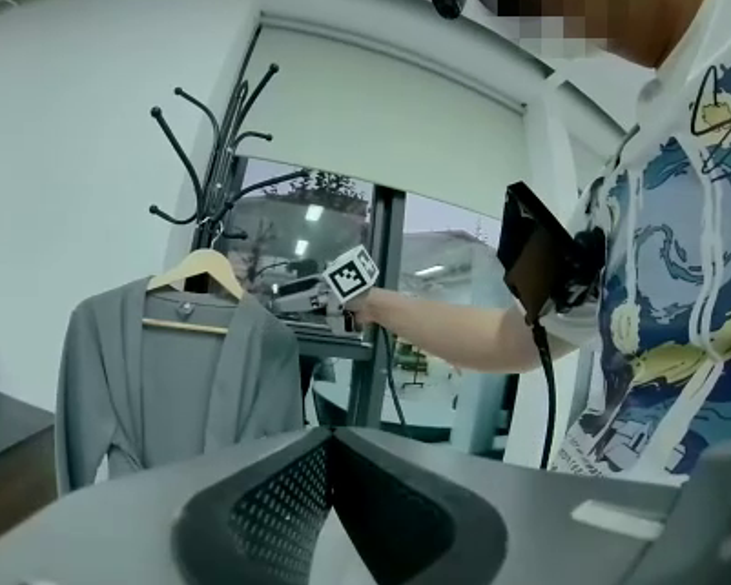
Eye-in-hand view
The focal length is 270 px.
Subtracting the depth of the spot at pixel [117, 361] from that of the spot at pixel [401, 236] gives 80 cm.
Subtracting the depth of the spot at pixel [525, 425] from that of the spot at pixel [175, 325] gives -74 cm.
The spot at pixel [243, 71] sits 92 cm from the camera.
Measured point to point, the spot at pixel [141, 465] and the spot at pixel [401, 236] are 110 cm apart.
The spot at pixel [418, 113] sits 116 cm from the camera.
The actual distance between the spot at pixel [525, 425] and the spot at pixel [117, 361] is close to 152 cm.
